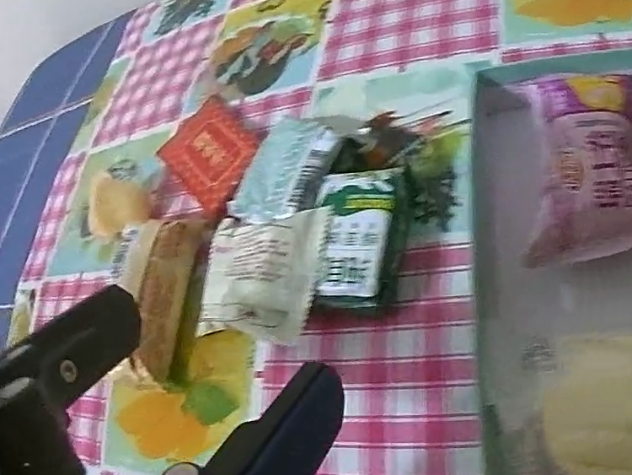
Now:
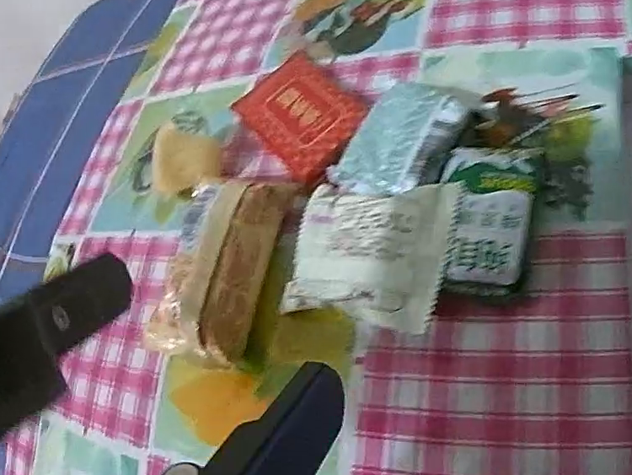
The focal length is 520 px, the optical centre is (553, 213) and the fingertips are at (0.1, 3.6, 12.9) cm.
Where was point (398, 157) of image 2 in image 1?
[281, 187]
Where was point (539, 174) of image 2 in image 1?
[400, 191]
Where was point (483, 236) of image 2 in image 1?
[346, 254]
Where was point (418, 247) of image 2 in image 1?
[293, 268]
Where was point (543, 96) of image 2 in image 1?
[418, 115]
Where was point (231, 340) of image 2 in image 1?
[156, 363]
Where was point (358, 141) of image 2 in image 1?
[250, 176]
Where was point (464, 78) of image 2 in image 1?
[351, 105]
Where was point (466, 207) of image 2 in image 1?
[333, 229]
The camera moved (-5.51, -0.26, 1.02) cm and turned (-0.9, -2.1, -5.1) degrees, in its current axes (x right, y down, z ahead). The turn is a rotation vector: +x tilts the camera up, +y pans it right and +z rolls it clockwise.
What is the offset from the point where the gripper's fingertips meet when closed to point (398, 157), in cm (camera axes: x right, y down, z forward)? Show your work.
In image 1: (281, 187)
Lens distortion: too large to triangulate
Depth by eye ≈ 23.0 cm
Right of the camera ≈ -7.1 cm
Down from the camera ≈ -2.6 cm
From the fingertips = (right, down, depth) - fingertips = (-7.1, -2.6, 23.0) - (0.1, 3.6, 12.9) = (-7.2, -6.2, 10.1) cm
Between the fingers? no
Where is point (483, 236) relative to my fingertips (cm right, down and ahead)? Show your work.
In image 1: (346, 254)
Lens distortion: too large to triangulate
Depth by eye ≈ 20.7 cm
Right of the camera = (x - centre x) × depth / focal length = (483 - 553) × 20.7 / 520 = -2.8 cm
Down from the camera = (y - centre y) × depth / focal length = (236 - 213) × 20.7 / 520 = 0.9 cm
From the fingertips = (right, down, depth) - fingertips = (-2.8, 0.9, 20.7) - (0.1, 3.6, 12.9) = (-2.9, -2.7, 7.8) cm
Between the fingers? no
